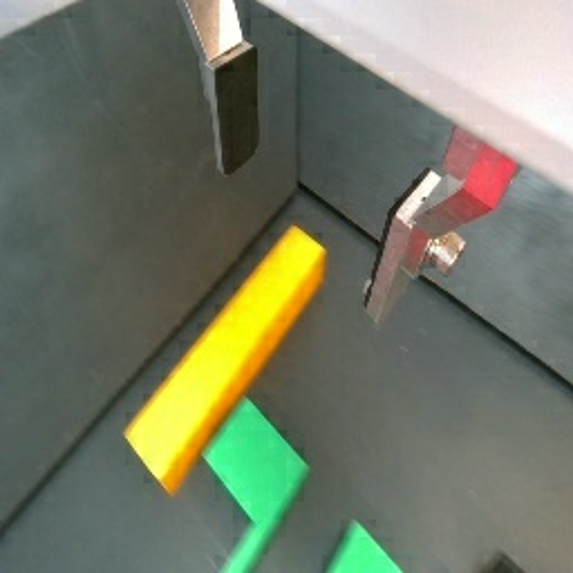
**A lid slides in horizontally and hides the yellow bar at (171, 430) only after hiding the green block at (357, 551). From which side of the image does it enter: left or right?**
right

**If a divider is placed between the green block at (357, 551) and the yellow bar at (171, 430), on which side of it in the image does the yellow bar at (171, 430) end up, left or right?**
left

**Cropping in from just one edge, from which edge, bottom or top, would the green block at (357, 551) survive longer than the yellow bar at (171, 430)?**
top

